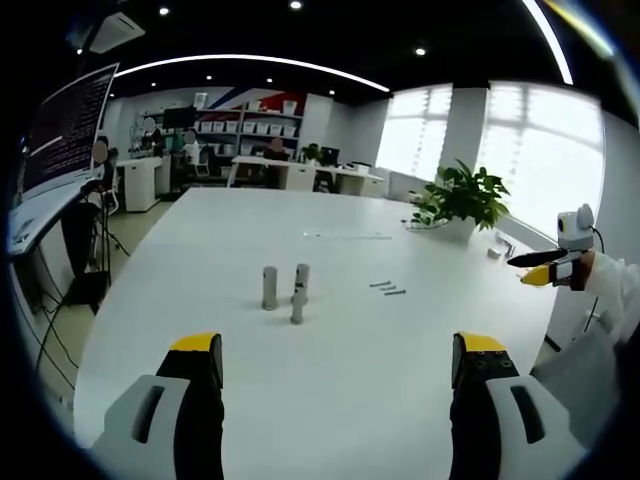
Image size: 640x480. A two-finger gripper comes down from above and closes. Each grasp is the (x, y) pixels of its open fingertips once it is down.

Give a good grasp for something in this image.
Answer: [[280, 296], [316, 310]]

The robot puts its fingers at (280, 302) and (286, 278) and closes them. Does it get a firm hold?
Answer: No

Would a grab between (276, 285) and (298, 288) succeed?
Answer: No

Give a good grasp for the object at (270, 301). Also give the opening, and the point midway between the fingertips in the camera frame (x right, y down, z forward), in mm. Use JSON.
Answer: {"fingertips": [[258, 286], [281, 289]], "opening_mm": 34, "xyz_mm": [-93, 62, 291]}

